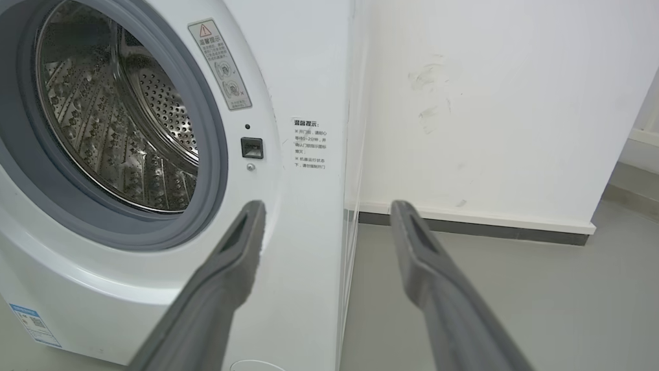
<question>Between point (146, 62) and point (543, 361), which is nearer the lens? Answer in a sentence.</question>
<answer>Point (543, 361) and point (146, 62) differ in depth, and the closer of them is point (543, 361).</answer>
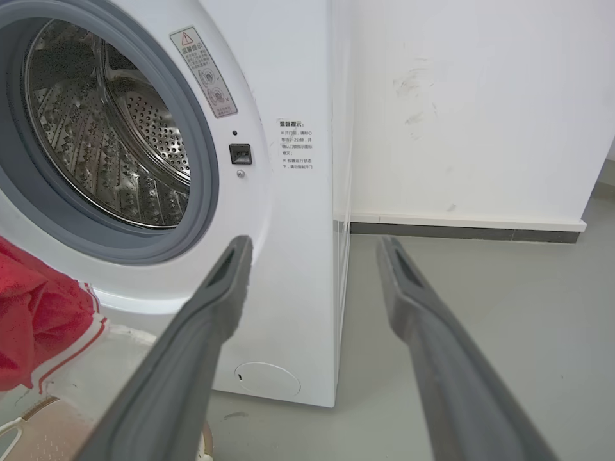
<question>Between point (161, 141) and point (55, 232), which is nearer the lens? Answer in a sentence.</question>
<answer>Point (55, 232) and point (161, 141) differ in depth, and the closer of them is point (55, 232).</answer>
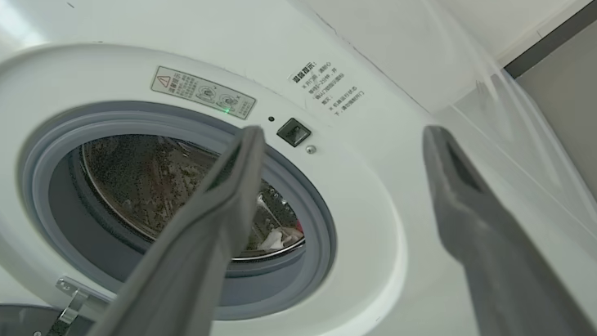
<question>Between point (419, 8) and point (298, 91), which is nearer the lens? Answer in a sentence.</question>
<answer>Point (298, 91) and point (419, 8) differ in depth, and the closer of them is point (298, 91).</answer>
